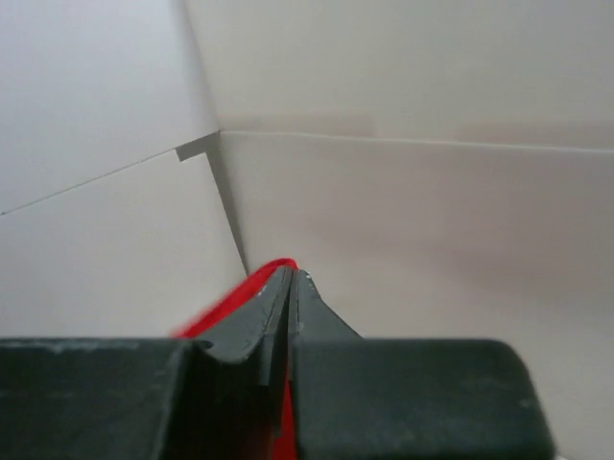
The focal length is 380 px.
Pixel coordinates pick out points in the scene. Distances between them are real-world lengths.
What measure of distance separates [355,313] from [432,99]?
0.490 meters

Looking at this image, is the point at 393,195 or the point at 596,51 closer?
the point at 596,51

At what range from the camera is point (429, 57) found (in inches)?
18.74

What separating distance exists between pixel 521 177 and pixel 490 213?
0.069m

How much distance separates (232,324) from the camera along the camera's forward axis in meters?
0.087

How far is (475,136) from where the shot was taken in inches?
19.53

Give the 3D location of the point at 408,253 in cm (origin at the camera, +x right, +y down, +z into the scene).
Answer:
(17.9, 3.2, 66.8)

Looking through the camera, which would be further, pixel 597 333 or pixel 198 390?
pixel 597 333

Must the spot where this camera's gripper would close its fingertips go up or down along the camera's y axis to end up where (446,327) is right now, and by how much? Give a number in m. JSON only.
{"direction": "down", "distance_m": 0.153}

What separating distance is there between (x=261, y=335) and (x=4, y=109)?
24.39 inches

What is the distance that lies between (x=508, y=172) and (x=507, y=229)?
3.51 inches

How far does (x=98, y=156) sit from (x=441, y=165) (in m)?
0.550

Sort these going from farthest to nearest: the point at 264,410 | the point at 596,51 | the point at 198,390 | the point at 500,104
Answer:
the point at 500,104, the point at 596,51, the point at 264,410, the point at 198,390

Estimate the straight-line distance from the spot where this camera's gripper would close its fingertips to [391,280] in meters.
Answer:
0.599

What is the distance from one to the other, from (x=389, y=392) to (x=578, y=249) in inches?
22.92

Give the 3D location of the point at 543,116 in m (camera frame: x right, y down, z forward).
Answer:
(0.277, -0.140, 0.436)

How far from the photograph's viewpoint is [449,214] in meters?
0.583

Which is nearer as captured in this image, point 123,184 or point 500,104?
point 500,104

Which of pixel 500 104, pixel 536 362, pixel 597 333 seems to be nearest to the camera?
pixel 500 104

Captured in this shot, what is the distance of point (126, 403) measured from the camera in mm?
31

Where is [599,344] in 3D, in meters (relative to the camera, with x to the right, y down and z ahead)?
(0.417, 0.156, 0.531)

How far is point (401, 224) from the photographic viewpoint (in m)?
0.646

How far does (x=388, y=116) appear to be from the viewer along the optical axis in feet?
1.814

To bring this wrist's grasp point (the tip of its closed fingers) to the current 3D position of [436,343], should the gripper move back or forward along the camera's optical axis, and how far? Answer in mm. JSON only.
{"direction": "back", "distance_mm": 114}

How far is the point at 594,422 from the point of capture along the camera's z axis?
1.951ft

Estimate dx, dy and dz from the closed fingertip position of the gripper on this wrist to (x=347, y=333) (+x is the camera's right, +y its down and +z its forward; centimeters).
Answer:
(1.5, 0.5, -6.7)

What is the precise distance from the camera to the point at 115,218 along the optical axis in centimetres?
67.3
